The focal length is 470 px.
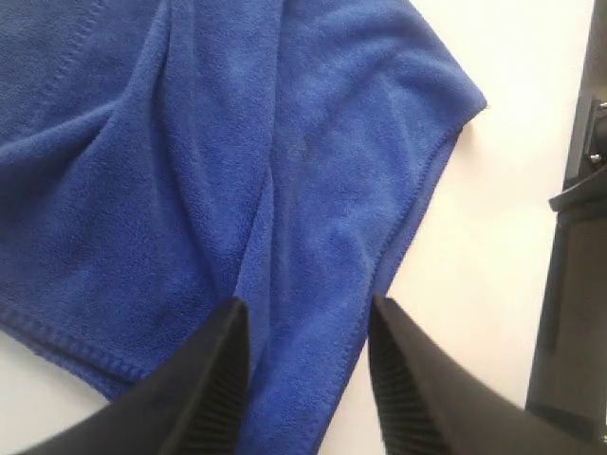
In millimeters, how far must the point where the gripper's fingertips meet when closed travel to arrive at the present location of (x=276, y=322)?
120

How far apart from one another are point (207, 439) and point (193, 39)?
0.201m

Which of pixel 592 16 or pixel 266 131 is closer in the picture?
pixel 266 131

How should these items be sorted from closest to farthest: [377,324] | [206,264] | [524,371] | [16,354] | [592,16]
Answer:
[377,324]
[16,354]
[206,264]
[524,371]
[592,16]

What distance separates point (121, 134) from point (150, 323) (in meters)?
0.083

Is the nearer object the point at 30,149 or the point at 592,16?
the point at 30,149

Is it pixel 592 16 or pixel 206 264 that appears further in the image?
pixel 592 16

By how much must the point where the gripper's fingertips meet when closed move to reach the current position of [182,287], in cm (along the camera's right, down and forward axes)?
(-5.6, 0.5, 9.4)

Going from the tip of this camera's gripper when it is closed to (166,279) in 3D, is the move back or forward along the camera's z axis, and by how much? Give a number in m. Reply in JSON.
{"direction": "forward", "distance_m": 0.091}

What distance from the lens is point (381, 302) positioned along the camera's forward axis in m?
0.111

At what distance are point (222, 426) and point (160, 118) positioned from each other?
164 mm

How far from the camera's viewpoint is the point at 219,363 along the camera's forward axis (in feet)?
0.286

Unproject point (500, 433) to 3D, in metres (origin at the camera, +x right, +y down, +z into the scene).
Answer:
(0.027, 0.030, 0.063)

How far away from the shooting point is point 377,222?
284 millimetres

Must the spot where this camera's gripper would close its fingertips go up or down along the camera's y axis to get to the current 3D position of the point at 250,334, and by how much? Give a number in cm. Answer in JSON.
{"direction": "down", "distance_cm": 3.0}

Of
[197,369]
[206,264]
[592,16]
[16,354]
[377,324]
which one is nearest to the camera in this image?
[197,369]

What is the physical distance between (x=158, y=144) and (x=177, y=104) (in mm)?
21

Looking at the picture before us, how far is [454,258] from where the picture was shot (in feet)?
1.051

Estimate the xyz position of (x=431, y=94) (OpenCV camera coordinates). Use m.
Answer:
(0.092, -0.080, 0.333)

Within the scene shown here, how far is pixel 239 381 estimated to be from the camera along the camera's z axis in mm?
106

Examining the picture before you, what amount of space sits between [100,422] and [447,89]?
321mm

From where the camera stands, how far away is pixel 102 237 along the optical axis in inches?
7.89

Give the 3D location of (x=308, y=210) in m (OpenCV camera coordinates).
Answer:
(0.004, 0.002, 0.261)

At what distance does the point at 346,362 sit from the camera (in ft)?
0.814

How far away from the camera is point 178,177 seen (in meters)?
0.224

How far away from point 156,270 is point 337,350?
0.104m

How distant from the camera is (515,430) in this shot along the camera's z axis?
64 mm
